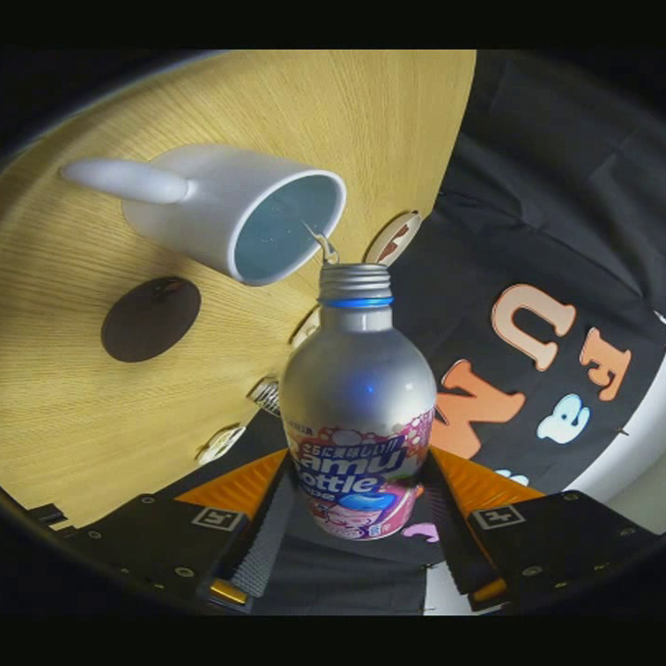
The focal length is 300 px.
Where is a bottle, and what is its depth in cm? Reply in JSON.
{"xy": [357, 407], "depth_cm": 10.3}
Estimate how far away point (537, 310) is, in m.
0.794
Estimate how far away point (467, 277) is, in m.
0.812
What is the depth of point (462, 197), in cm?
83.8
